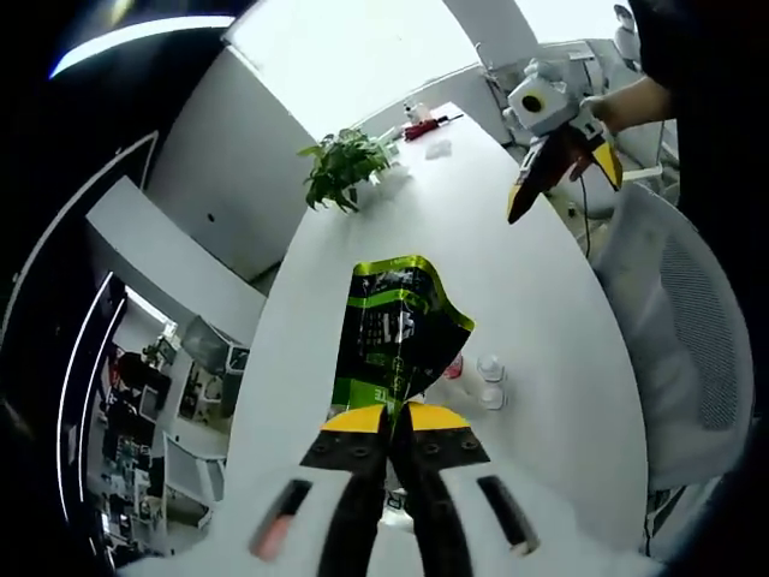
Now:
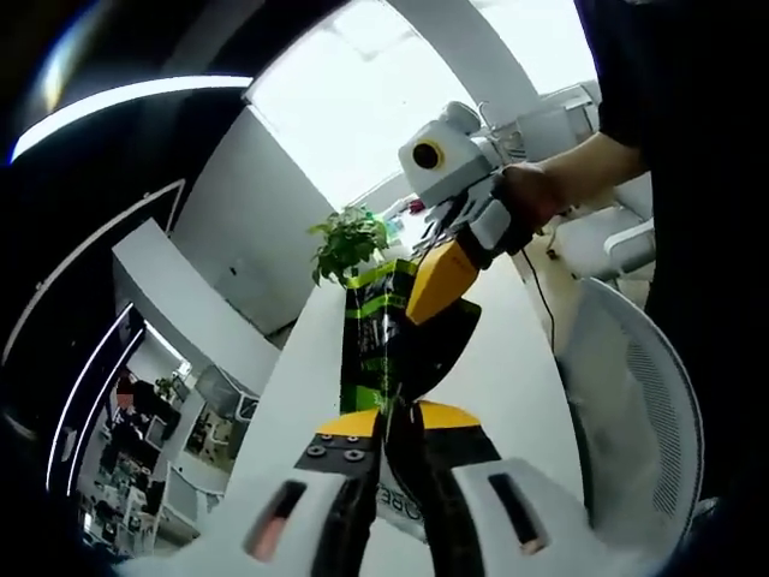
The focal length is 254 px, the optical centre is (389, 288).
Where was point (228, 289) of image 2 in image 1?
[207, 237]
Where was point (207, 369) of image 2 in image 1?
[192, 324]
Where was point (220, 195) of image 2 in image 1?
[197, 141]
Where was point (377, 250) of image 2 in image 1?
[376, 172]
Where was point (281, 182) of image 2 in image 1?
[262, 119]
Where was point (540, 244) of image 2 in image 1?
hidden
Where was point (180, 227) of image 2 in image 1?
[156, 181]
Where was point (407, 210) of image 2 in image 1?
[402, 138]
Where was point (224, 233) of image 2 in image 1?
[201, 180]
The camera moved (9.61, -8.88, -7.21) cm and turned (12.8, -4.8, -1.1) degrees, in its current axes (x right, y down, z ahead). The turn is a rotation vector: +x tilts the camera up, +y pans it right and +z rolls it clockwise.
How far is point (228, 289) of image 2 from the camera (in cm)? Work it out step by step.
Same point in image 1: (207, 237)
Lens distortion: too large to triangulate
Depth ≈ 330.0 cm
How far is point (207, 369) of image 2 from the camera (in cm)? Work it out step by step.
Same point in image 1: (192, 324)
Lens distortion: too large to triangulate
Depth ≈ 166.2 cm
